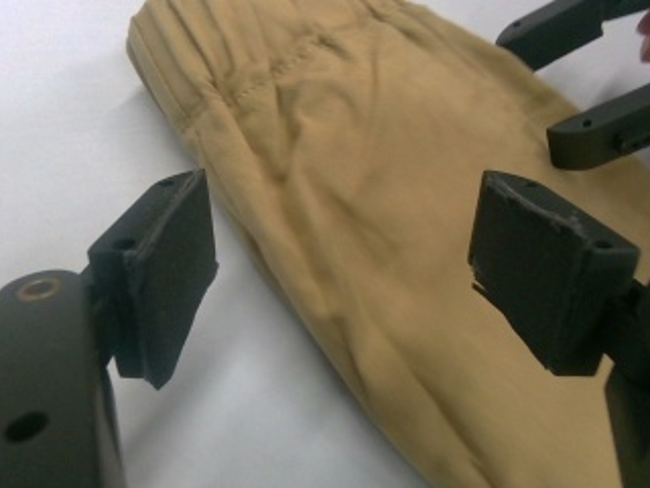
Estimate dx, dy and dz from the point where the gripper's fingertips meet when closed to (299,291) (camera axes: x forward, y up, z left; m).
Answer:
(0.017, -0.018, 0.009)

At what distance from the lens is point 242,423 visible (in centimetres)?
12.4

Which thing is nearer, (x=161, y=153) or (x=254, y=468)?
(x=254, y=468)

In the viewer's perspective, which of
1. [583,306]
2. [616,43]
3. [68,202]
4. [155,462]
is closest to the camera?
[583,306]

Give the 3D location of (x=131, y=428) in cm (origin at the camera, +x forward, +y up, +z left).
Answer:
(11.5, -4.9, 5.2)

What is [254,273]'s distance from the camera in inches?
5.70

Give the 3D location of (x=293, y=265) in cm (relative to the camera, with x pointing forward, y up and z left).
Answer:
(12.7, -0.6, 0.9)

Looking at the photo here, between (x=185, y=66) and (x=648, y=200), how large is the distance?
0.196 m

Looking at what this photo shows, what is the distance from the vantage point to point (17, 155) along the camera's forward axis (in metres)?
0.138

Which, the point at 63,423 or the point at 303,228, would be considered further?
the point at 303,228

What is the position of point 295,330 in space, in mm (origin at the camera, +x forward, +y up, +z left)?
(140, -27, 9)

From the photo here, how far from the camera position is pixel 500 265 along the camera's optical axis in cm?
9.8

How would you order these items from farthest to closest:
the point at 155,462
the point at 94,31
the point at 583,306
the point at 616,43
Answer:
the point at 616,43
the point at 94,31
the point at 155,462
the point at 583,306

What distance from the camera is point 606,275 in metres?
0.074

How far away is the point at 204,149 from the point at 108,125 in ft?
0.141

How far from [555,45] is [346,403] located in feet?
0.546

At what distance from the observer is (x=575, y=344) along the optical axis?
3.18 inches

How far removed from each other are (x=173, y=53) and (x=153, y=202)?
0.237 feet

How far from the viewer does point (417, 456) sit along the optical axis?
0.396ft

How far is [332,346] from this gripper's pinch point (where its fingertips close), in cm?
3.6

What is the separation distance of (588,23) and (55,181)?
20.8 cm

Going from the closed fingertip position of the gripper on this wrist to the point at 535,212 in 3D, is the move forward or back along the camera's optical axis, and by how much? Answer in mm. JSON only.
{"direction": "back", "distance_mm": 21}

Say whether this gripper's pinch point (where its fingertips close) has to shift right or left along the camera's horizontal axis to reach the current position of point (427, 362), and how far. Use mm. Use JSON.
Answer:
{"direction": "right", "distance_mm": 29}

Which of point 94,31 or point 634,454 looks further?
point 94,31

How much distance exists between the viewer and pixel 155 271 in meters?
0.077

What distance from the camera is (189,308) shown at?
0.317ft
